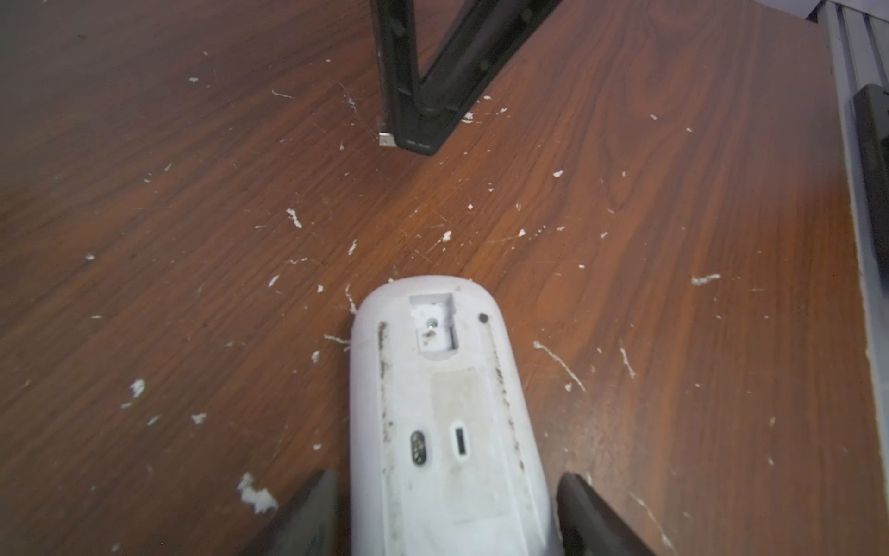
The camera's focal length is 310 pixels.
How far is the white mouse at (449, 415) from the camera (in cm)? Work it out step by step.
True size ≈ 5.4 cm
Edge pixels: (350, 417), (528, 415)
Apparent size = sqrt((528 - 350)^2 + (417 - 415)^2) = 178 px
Distance = focal length * true size / apparent size = 310 * 5.4 / 178 = 9.4 cm
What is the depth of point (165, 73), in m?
0.180
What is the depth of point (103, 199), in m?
0.139
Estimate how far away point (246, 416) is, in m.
0.107
